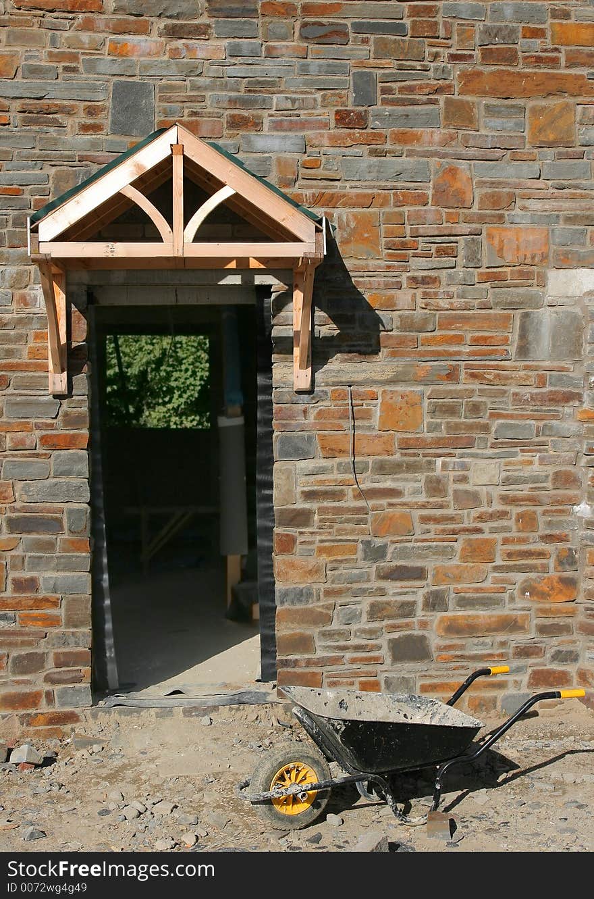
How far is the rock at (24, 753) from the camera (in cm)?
516.8
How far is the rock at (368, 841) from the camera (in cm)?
417.6
